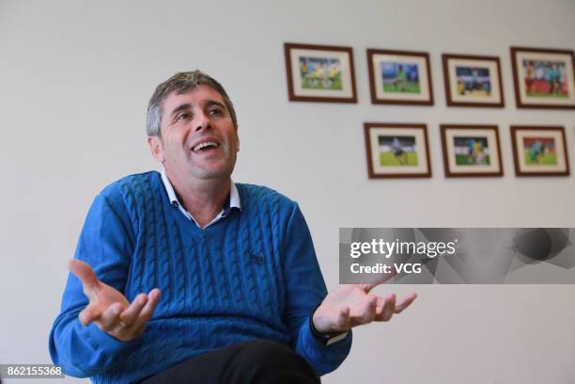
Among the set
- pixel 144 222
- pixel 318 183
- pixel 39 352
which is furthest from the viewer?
pixel 318 183

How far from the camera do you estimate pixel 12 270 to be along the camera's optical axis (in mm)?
2809

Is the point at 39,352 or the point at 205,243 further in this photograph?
the point at 39,352

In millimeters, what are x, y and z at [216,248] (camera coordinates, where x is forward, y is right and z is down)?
(1610, -181, 145)

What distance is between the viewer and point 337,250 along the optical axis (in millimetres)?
3248

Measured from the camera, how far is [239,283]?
1577 mm

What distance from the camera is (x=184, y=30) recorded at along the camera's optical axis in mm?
3205

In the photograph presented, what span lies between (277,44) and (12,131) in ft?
4.54

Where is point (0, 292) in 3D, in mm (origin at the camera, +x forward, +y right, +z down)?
(2777, -1264, 441)

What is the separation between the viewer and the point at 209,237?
1.62 meters

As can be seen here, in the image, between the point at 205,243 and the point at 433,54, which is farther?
the point at 433,54

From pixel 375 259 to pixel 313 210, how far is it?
421 mm

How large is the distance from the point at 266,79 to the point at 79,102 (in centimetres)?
94

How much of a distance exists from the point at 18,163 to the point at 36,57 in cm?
51

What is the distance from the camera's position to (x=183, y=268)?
1553 millimetres

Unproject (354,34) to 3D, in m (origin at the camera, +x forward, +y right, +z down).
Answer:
(3.48, 0.37, -0.87)

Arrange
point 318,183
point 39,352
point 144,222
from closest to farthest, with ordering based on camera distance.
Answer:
point 144,222
point 39,352
point 318,183

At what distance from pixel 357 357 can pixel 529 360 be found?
1.02 m

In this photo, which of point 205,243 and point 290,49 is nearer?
point 205,243

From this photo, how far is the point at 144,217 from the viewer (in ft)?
5.17

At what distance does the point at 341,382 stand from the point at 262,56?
171cm

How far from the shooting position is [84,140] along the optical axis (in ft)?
9.79

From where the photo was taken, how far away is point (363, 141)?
3.41 metres
